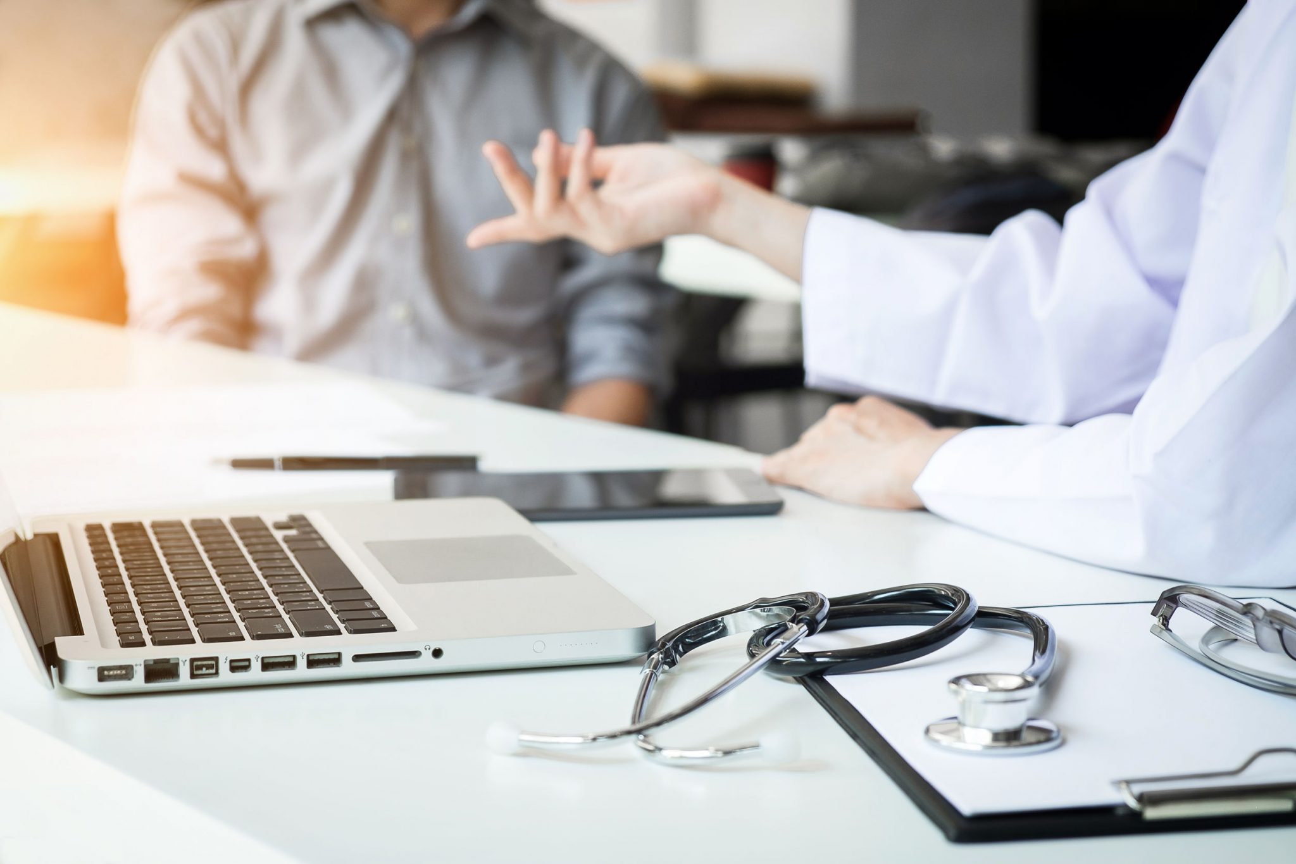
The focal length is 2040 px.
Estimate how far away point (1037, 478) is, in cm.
92.7
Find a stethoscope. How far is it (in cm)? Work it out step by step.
Location: (814, 614)
Edge pixels: (492, 727), (1055, 653)
Span in the image = sqrt((1055 - 492)**2 + (727 - 653)**2) = 568 px
Actual span ~ 20.5 cm
Depth = focal length * actual span / span in the image = 2040 * 20.5 / 568 = 73.6 cm
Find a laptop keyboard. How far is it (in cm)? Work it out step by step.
Location: (228, 583)
Edge pixels: (96, 568), (381, 609)
Span in the image = sqrt((381 - 96)**2 + (609 - 568)**2) = 288 px
Actual span ~ 11.4 cm
Depth = focal length * actual span / span in the image = 2040 * 11.4 / 288 = 80.8 cm
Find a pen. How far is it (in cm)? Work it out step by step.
Location: (357, 463)
Edge pixels: (230, 463), (476, 463)
Span in the image = 476 - 230 = 246 px
Actual span ~ 13.5 cm
Depth = focal length * actual span / span in the image = 2040 * 13.5 / 246 = 112.0 cm
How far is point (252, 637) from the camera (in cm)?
74.6
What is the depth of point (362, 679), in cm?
74.9
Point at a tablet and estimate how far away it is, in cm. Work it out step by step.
Location: (608, 494)
Edge pixels: (395, 488), (781, 499)
Span in the image = sqrt((781 - 395)**2 + (499 - 488)**2) = 386 px
Actual span ~ 19.5 cm
Depth = focal length * actual span / span in the image = 2040 * 19.5 / 386 = 103.1 cm
